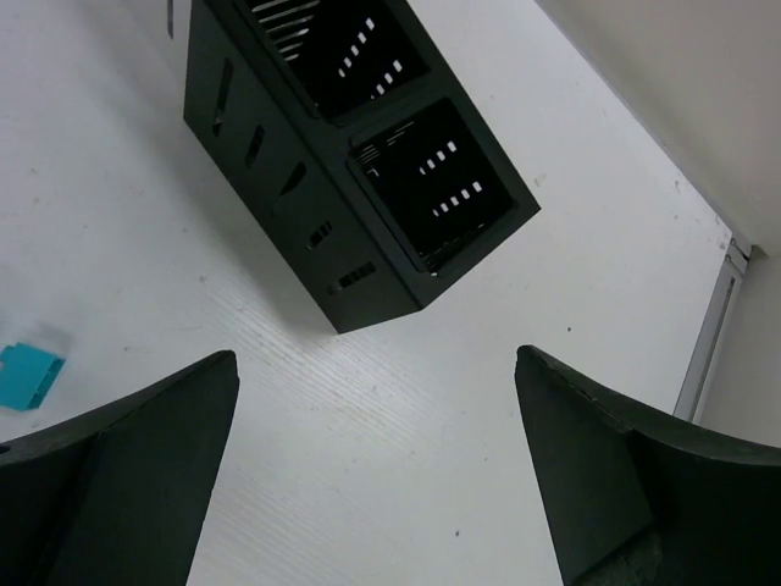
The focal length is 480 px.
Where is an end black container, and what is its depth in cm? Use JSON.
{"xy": [350, 147], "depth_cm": 24.0}
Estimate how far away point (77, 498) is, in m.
0.07
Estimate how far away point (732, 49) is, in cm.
48.7
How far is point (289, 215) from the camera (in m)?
0.29
